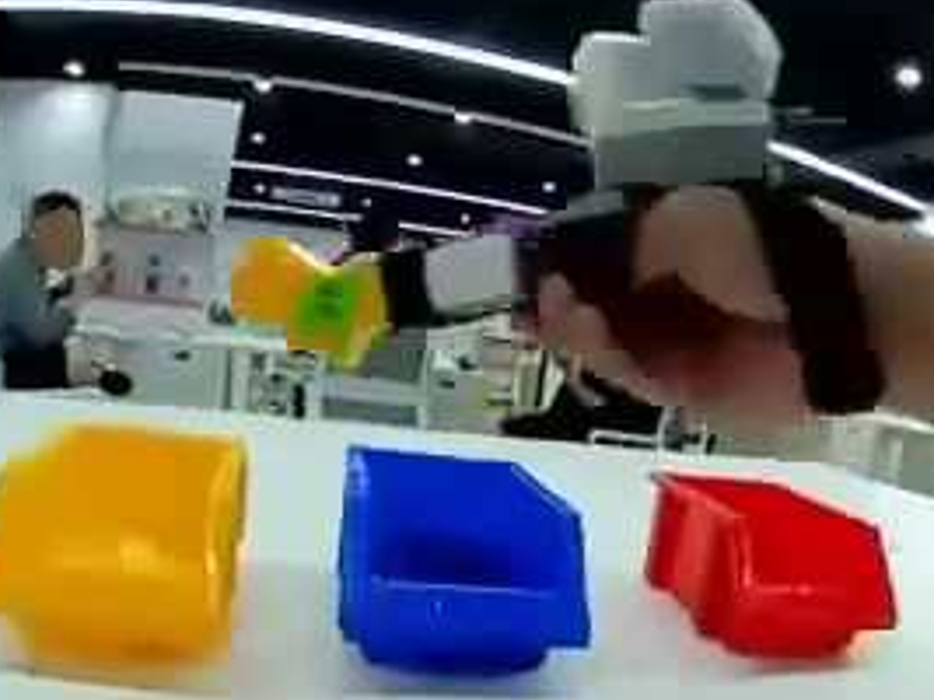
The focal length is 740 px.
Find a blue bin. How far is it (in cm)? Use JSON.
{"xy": [460, 551], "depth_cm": 46.2}
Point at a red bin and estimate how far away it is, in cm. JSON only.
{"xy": [729, 558], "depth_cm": 40.4}
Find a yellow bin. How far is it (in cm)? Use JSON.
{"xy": [78, 586], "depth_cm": 26.5}
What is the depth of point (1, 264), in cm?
224.5
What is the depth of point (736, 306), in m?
0.216
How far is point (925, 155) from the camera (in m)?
4.103
